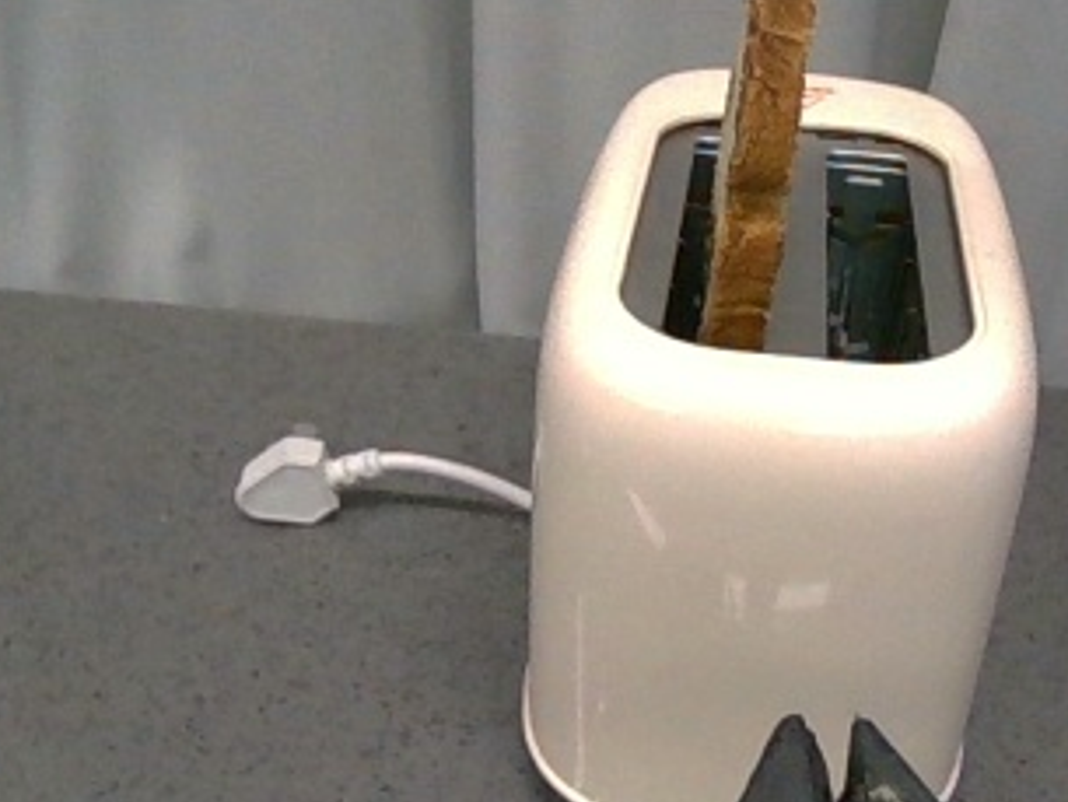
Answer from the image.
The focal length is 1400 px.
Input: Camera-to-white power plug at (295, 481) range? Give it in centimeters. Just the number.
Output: 52.9
